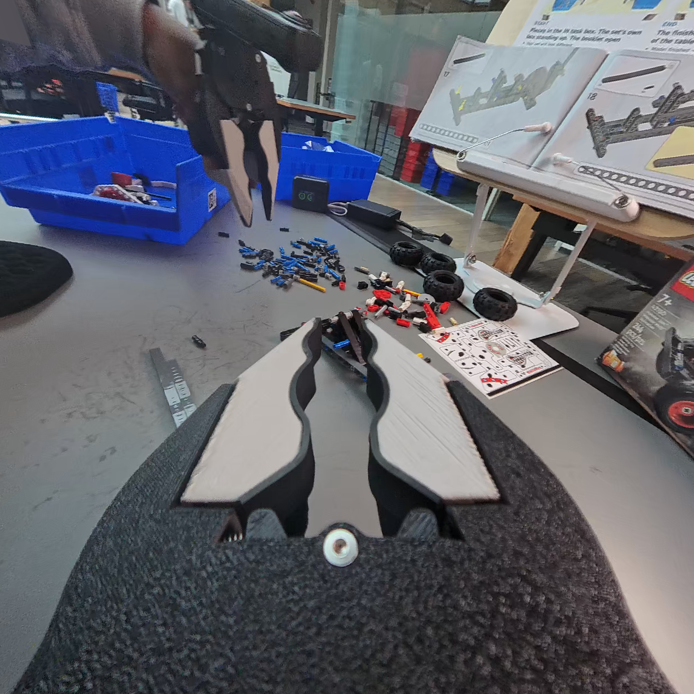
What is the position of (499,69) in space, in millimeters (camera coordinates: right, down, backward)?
(193, -352, -393)

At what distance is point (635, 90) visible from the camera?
1.010ft

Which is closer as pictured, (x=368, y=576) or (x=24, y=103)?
(x=368, y=576)

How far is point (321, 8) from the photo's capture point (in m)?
5.025

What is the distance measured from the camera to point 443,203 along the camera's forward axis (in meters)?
4.252

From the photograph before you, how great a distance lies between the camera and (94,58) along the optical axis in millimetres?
271

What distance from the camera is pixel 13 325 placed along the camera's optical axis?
0.258 metres

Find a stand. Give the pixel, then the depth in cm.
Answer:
(547, 188), 34.3 cm

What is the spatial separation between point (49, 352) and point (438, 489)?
0.317 meters

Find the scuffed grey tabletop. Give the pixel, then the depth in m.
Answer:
(99, 382), 0.230 m

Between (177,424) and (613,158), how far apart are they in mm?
470

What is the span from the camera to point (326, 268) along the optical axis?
441 mm

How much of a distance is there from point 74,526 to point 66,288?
261 millimetres

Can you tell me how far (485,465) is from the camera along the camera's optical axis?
7.0 centimetres

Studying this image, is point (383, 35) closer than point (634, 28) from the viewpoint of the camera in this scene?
No

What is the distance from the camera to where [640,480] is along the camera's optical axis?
24.7cm

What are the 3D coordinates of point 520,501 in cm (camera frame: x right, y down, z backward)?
(3.6, 3.2, -6.3)

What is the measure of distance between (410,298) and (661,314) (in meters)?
0.255

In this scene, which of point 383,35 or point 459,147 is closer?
point 459,147
